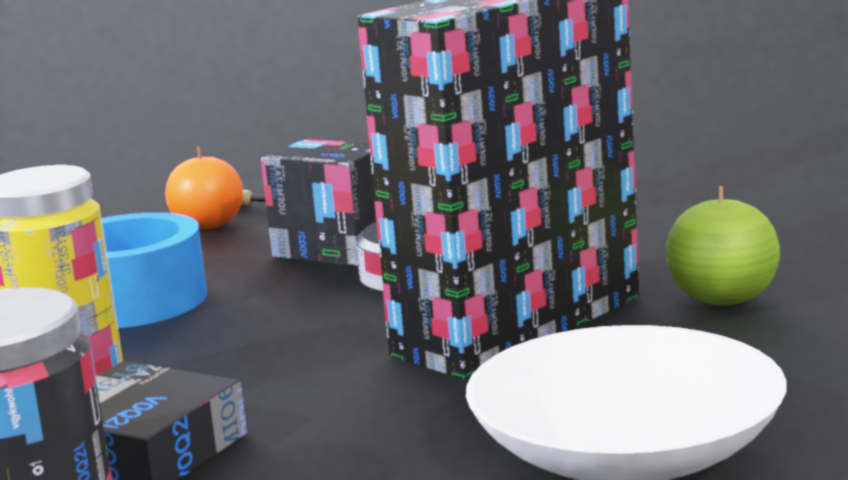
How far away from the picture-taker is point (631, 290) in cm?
93.3

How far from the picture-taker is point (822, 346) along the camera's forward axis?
84.1cm

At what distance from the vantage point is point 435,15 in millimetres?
795

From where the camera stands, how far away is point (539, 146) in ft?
2.783

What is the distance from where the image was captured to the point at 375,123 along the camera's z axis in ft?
2.726

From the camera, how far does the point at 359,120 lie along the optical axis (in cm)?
149.4

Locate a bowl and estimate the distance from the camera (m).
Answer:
(626, 401), 0.776 m

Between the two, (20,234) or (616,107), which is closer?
(20,234)

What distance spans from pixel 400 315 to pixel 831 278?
288 mm

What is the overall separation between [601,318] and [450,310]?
126mm

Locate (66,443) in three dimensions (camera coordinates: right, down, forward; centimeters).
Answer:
(-15.6, 8.9, 64.8)

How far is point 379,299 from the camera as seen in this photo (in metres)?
0.976

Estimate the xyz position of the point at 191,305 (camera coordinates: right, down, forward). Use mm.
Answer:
(-155, 44, 987)

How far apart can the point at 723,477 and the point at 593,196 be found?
24.0 centimetres

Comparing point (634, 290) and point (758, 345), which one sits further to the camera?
point (634, 290)

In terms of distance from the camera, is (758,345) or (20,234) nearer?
(20,234)

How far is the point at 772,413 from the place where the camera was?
68.4 centimetres

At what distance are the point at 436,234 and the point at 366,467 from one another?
14.6cm
